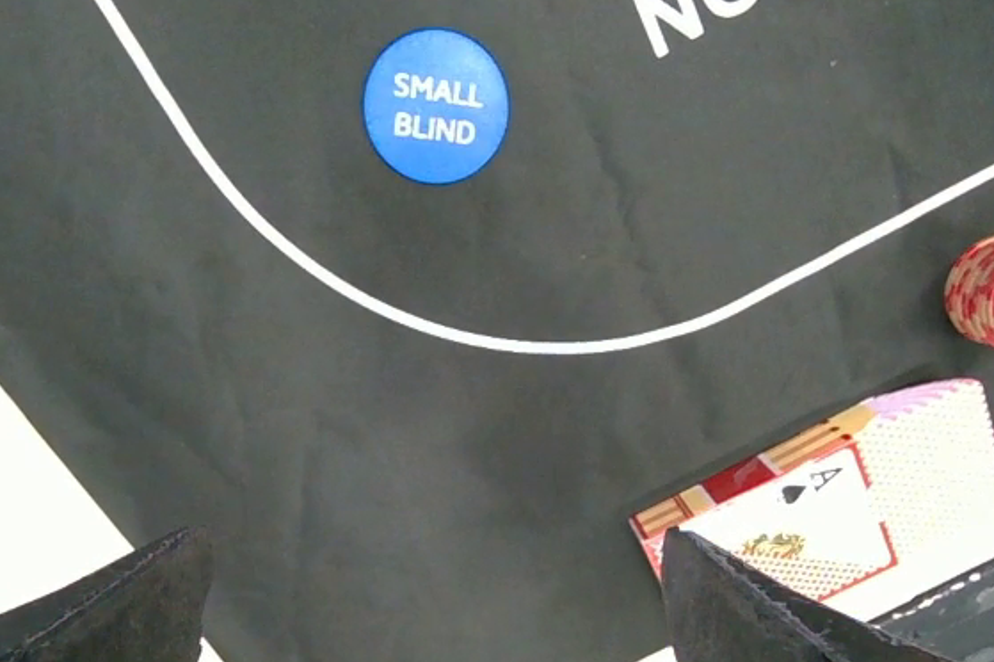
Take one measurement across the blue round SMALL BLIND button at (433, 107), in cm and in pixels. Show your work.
Physical span ≈ 4.9 cm
Opposite edges: (361, 107), (509, 107)
Span in pixels = 509 - 361 = 148 px
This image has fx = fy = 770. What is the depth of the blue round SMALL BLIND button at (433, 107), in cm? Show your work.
Depth = focal length × physical span / span in pixels = 770 × 4.9 / 148 = 25.5 cm
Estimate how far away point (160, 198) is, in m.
0.26
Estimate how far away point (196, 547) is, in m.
0.14
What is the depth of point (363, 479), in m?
0.30
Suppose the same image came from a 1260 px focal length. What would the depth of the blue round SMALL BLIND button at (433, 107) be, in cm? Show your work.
Depth = focal length × physical span / span in pixels = 1260 × 4.9 / 148 = 41.7 cm
